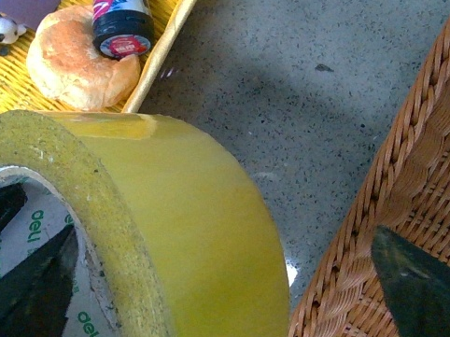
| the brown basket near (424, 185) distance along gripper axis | 12.0 cm |
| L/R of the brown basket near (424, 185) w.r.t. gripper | right |
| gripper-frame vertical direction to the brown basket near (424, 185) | down |
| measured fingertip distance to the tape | 2.5 cm |
